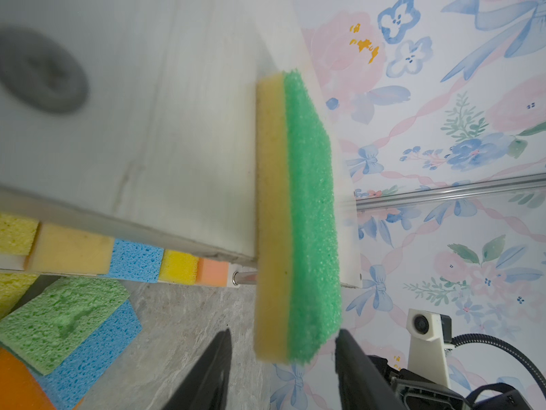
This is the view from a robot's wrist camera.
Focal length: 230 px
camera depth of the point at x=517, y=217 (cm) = 66
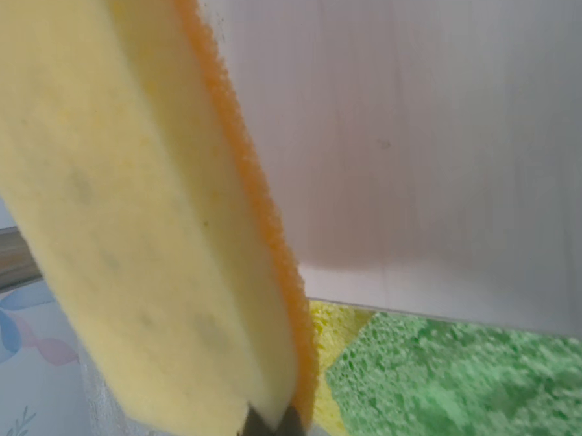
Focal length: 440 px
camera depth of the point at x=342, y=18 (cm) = 12
